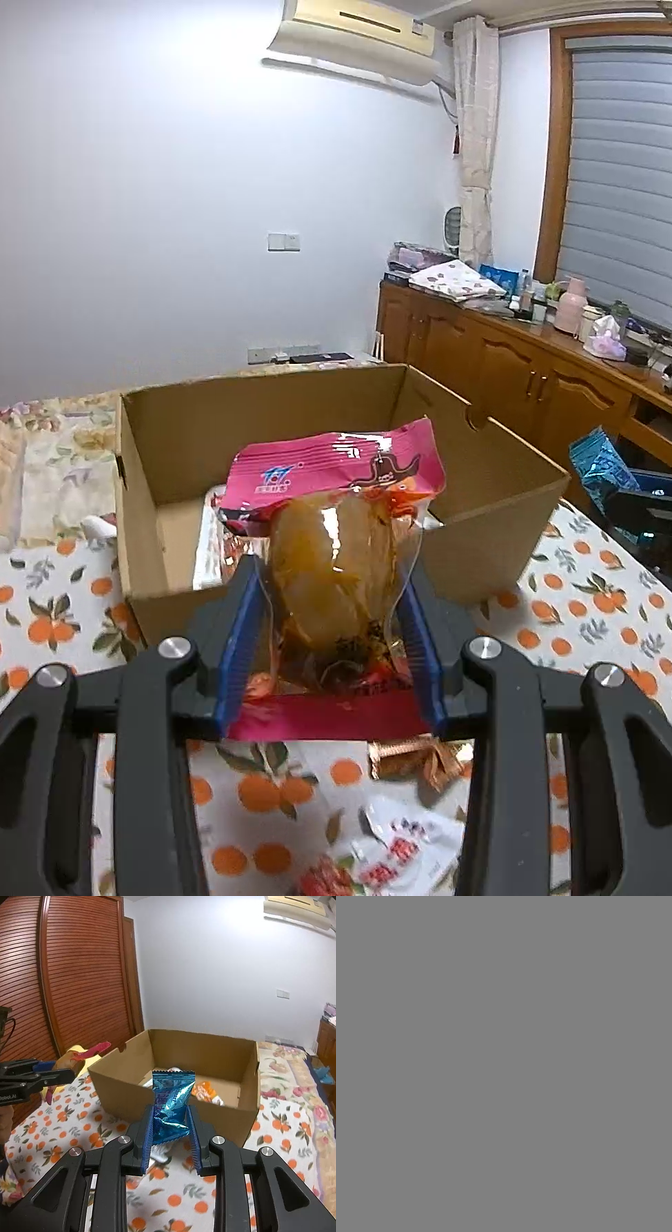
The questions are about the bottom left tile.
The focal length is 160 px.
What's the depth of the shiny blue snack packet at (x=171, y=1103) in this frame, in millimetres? about 115 millimetres
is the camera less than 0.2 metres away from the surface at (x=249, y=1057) no
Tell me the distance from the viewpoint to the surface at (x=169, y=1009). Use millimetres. about 2216 millimetres
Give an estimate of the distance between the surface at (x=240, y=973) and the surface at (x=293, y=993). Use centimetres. about 70.4 centimetres
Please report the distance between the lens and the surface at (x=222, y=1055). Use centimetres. about 40.5 centimetres
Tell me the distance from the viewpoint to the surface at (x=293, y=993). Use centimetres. about 138.5 centimetres
